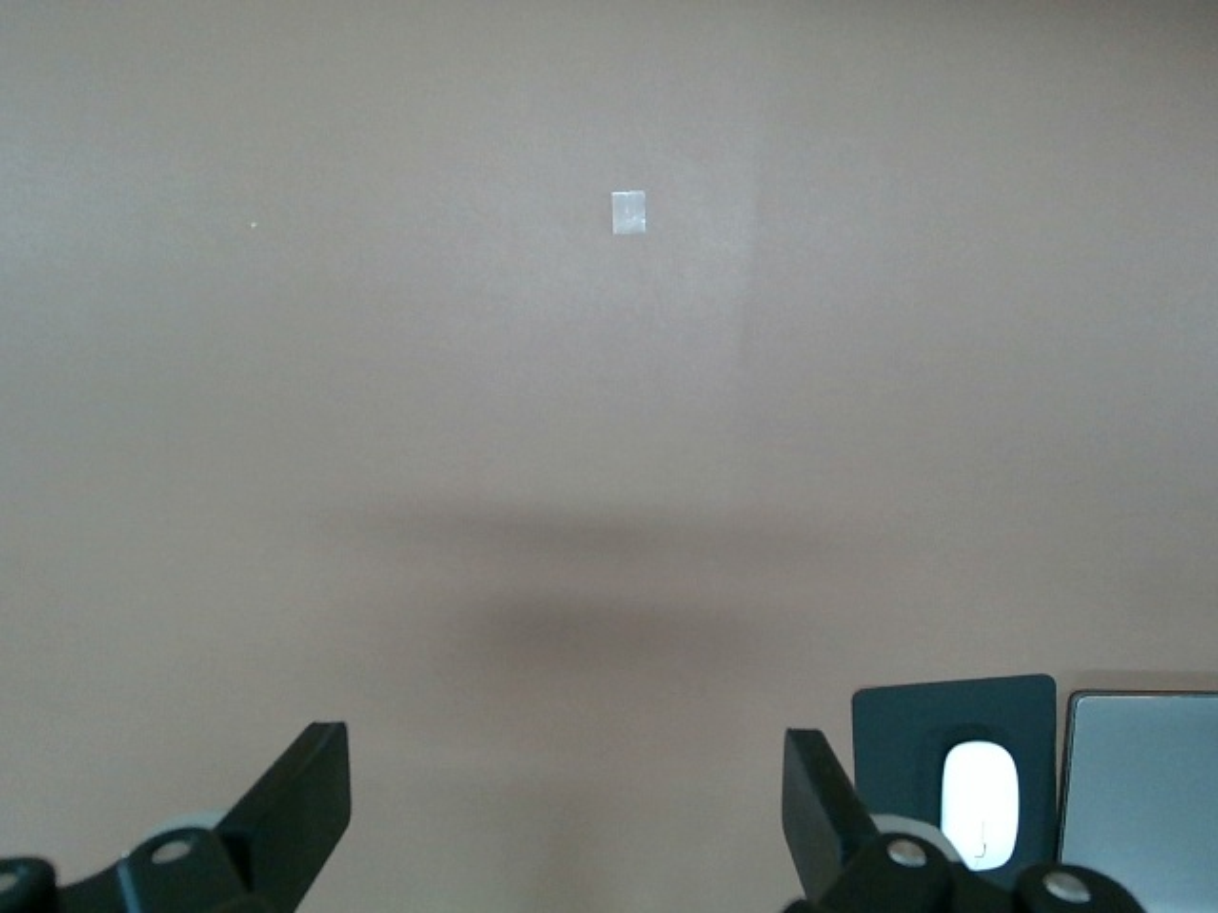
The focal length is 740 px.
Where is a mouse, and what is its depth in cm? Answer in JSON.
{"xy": [981, 805], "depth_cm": 58.5}
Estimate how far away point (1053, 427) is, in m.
0.552
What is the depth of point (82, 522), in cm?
58.4
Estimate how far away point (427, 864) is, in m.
0.621
